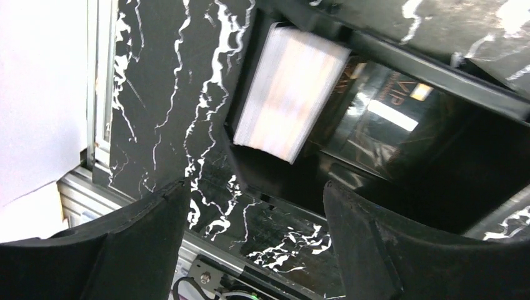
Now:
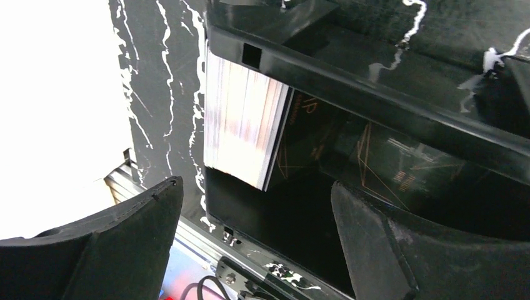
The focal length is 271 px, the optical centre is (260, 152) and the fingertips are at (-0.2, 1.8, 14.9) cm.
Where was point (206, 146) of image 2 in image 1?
[242, 125]
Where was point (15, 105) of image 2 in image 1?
out of view
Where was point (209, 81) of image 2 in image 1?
[264, 60]
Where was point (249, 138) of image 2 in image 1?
[291, 113]
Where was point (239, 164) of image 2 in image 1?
[273, 139]
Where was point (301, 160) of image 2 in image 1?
[317, 137]
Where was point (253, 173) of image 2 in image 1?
[285, 146]
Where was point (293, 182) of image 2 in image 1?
[306, 157]
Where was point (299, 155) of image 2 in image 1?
[319, 131]
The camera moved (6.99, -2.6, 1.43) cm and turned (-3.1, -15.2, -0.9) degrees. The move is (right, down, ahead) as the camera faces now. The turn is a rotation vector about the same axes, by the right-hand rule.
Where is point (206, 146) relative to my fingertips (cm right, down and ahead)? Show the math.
Match in image 1: (242, 125)
Lens distortion: small
Without the rotation = (242, 125) rotated by (3.1, 15.2, 0.9) degrees = (315, 110)
Parallax in x = 315 - 206 = 109 px
Pixels from centre = 315 - 260 = 55 px
Depth = (focal length * move right - pixels from centre * move ahead) / parallax = (271 * 6.99 - 55 * 1.43) / 109 = (1894.29 - 78.65) / 109 = 1815.64 / 109 = 16.7 cm
Right of the camera = (x - centre x) * depth / focal length = (206 - 260) * 16.7 / 271 = -3.3 cm
Down from the camera = (y - centre y) * depth / focal length = (146 - 152) * 16.7 / 271 = -0.4 cm
Offset = (right, down, depth) - fingertips = (-3.3, -0.4, 16.7) - (-0.2, 1.8, 14.9) = (-3.1, -2.2, 1.8) cm
Is that point where the fingertips would close? no
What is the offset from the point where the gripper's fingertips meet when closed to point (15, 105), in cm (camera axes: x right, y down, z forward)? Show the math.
Match in image 1: out of view, so can't triangulate
Depth ≈ 25.7 cm
Right of the camera ≈ -23.6 cm
Down from the camera ≈ -4.5 cm
Offset = (right, down, depth) - fingertips = (-23.6, -4.5, 25.7) - (-0.2, 1.8, 14.9) = (-23.4, -6.3, 10.8) cm
Is that point where the fingertips would close? no
